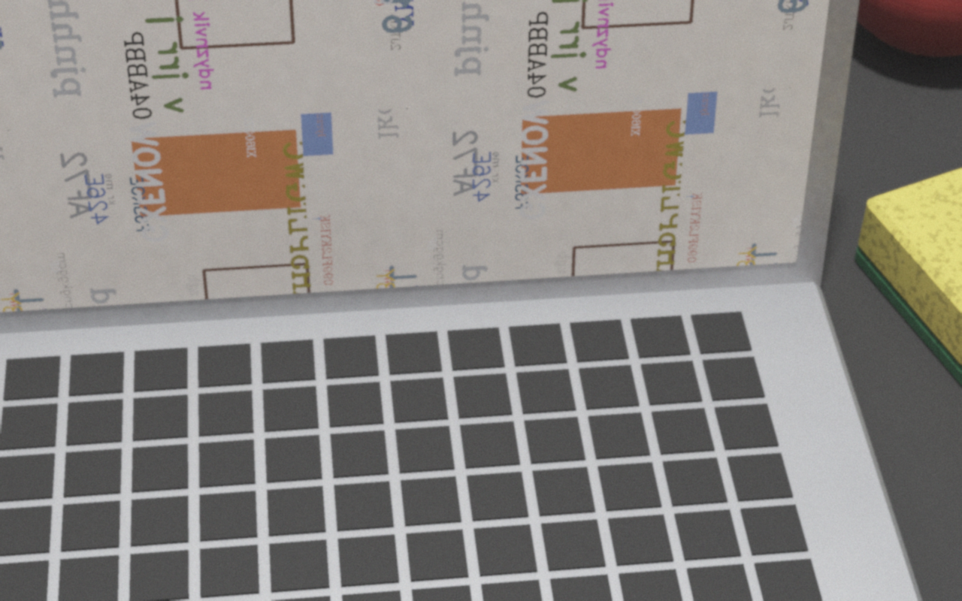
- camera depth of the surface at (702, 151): 574 mm.
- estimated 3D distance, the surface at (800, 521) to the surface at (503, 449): 87 mm.
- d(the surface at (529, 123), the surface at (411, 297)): 71 mm.
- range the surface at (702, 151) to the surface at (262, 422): 153 mm.
